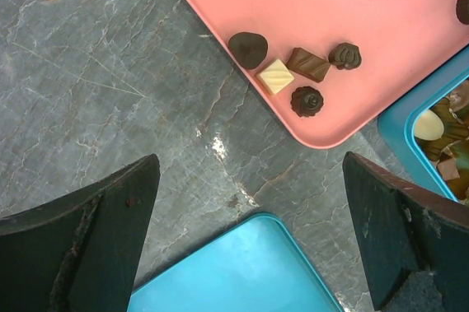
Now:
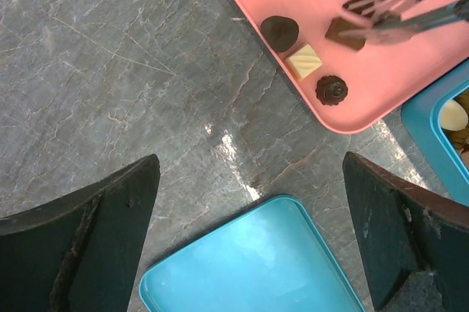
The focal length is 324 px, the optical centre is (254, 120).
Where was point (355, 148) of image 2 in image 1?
[333, 162]
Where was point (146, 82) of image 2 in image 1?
[114, 105]
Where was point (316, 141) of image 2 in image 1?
[292, 156]
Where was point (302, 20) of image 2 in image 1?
[271, 36]
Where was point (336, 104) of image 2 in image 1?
[313, 115]
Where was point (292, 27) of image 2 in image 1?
[260, 43]
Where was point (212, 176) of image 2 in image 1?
[188, 198]
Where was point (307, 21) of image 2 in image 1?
[276, 36]
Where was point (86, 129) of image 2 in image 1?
[54, 157]
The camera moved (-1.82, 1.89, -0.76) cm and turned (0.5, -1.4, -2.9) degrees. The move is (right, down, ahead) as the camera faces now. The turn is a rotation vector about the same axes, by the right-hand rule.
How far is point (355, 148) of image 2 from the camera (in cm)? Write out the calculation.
Match in image 1: (333, 162)
Lens distortion: small
Without the rotation = (333, 162) rotated by (-0.5, 1.4, 2.9) degrees = (339, 169)
Shift in y = 169 - 148 = 21 px
Pixels from centre = 169 - 120 = 49 px
Depth = (focal length * move down - pixels from centre * move ahead) / shift = (324 * 1.89 - 49 * (-0.76)) / 21 = (612.36 - (-37.24)) / 21 = 649.6 / 21 = 30.9 cm
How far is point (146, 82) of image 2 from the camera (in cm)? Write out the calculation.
Match in image 1: (114, 105)
Lens distortion: small
Without the rotation = (114, 105) rotated by (-0.5, 1.4, 2.9) degrees = (124, 101)
Shift in x = 124 - 146 = -22 px
Pixels from centre = 124 - 254 = -130 px
Depth = (focal length * move right - pixels from centre * move ahead) / shift = (324 * (-1.82) - (-130) * (-0.76)) / (-22) = (-589.68 - 98.8) / (-22) = -688.48 / (-22) = 31.3 cm
